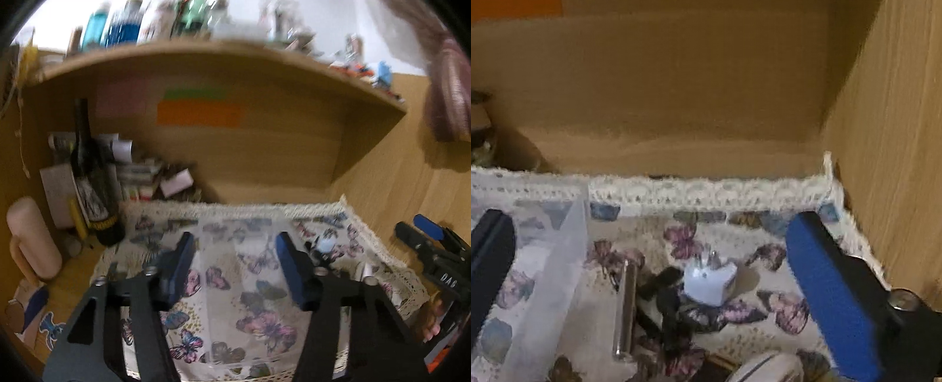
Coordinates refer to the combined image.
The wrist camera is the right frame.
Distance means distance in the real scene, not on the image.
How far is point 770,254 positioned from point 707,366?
143 millimetres

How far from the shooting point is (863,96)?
13.97 inches

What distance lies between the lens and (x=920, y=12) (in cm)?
23.5

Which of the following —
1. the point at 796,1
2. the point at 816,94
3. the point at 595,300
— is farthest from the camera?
the point at 816,94

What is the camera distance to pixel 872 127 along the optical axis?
1.113 feet

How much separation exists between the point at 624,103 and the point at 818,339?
0.347m

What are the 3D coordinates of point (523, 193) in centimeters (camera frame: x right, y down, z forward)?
(-20.3, 0.8, 42.2)

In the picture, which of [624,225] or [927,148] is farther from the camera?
[624,225]

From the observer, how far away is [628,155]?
0.517 metres

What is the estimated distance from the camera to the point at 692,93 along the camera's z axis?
1.560ft

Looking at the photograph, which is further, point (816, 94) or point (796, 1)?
point (816, 94)

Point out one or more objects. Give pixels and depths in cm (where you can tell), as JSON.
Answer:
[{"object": "metal tube", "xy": [627, 309], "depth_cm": 31.7}, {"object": "white plug adapter", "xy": [710, 280], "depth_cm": 32.6}, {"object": "clear plastic box", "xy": [542, 270]}]

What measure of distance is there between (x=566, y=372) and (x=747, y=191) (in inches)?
10.54

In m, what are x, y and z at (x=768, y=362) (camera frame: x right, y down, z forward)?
(0.042, 0.111, 0.245)

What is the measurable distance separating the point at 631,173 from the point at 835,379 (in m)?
0.367

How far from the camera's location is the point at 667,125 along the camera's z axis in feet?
1.631

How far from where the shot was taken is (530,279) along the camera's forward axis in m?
0.339

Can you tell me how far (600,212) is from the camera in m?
0.431
